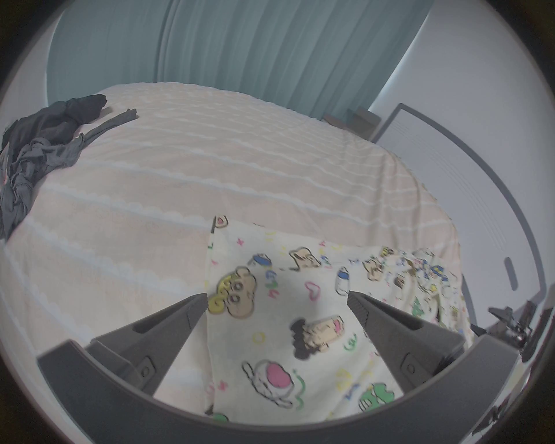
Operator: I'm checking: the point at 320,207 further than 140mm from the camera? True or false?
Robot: True.
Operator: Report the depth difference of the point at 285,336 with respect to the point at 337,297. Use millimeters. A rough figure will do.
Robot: -41mm.
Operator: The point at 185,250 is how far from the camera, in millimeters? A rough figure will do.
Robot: 141mm.
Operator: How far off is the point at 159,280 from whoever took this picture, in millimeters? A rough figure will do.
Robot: 114mm.
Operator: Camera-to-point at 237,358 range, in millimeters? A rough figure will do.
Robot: 97mm.
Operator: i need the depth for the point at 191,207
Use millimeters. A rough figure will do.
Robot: 175mm.
